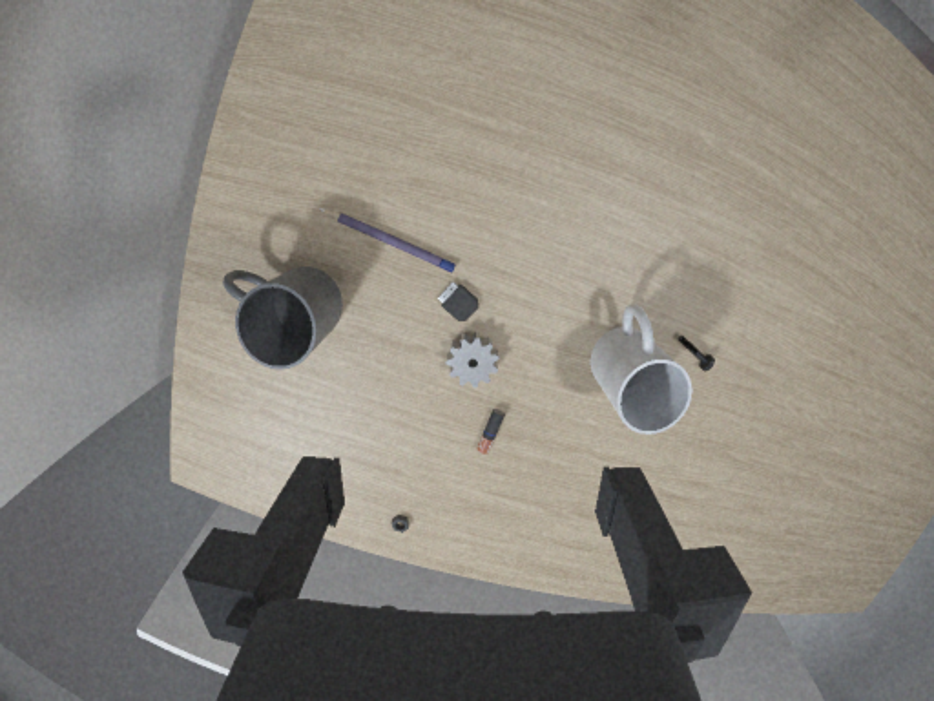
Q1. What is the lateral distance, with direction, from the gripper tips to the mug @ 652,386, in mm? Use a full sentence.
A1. The side offset from the fingertips to the mug @ 652,386 works out to 182 millimetres to the right.

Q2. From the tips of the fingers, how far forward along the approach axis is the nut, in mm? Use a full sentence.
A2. Moving straight along its axis, the tool tip reaches the level of the nut after 310 millimetres.

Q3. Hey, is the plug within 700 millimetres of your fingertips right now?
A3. yep

